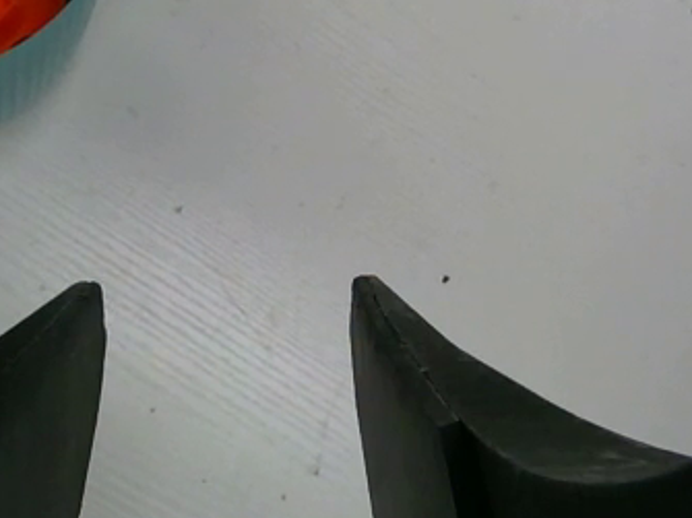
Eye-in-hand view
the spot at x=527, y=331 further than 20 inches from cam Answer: no
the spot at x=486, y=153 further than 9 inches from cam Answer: yes
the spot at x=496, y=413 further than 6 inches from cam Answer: no
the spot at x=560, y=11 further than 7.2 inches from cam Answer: yes
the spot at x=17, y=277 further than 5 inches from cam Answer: yes
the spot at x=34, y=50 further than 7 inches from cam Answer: yes
